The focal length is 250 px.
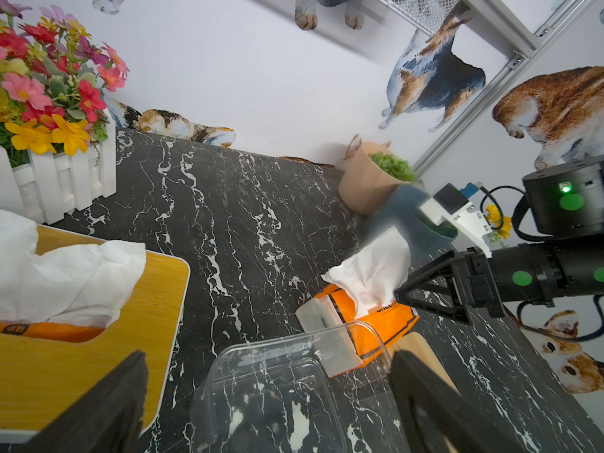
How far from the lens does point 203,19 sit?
0.40 meters

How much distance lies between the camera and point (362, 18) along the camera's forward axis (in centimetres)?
49.5

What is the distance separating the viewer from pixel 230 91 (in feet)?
1.62

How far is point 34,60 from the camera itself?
0.18m

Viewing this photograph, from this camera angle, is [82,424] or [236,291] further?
[236,291]

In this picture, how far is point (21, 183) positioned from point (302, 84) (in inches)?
19.47

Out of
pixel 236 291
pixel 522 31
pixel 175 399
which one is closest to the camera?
pixel 175 399

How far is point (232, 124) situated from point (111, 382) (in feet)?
1.80

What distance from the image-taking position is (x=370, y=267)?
13.92 inches

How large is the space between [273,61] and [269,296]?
416 millimetres

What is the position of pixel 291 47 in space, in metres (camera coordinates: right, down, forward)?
(-0.022, -0.322, 0.481)

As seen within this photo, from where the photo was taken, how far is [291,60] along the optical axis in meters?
0.50

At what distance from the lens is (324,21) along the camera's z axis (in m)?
0.47

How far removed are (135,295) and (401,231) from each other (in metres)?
0.44

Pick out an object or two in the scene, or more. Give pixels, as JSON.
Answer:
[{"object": "tissue box", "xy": [347, 330]}]

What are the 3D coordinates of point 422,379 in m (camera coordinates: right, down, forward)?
(0.038, 0.046, 0.087)

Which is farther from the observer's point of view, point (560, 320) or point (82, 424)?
point (560, 320)

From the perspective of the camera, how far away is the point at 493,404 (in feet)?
1.52
